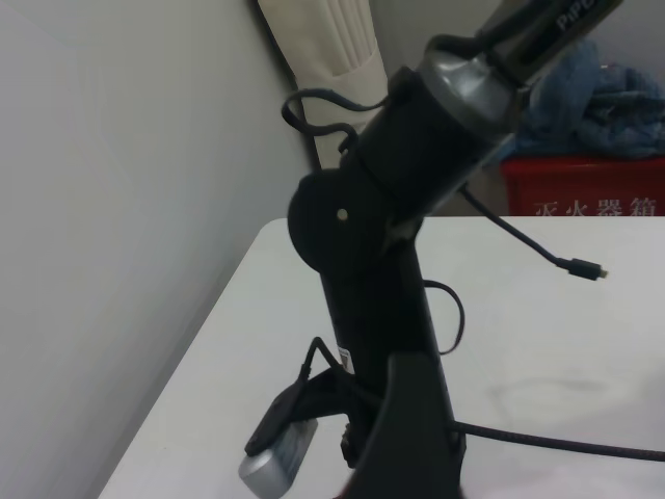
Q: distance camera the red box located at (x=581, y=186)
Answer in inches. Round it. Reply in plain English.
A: Seen from the camera, the red box located at (x=581, y=186) lies at a depth of 57 in.
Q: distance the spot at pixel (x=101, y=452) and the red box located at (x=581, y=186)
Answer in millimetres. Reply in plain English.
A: The 3D distance between the spot at pixel (x=101, y=452) and the red box located at (x=581, y=186) comes to 1149 mm.
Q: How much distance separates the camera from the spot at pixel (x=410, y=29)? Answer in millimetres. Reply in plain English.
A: Along the camera's viewing axis, the spot at pixel (x=410, y=29) is 1486 mm out.
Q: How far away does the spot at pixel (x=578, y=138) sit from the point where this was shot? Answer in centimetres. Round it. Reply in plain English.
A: From the lens, the spot at pixel (x=578, y=138) is about 139 cm away.
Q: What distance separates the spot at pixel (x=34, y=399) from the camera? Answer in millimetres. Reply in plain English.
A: The spot at pixel (x=34, y=399) is at a depth of 677 mm.
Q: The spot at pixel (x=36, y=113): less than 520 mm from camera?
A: No.
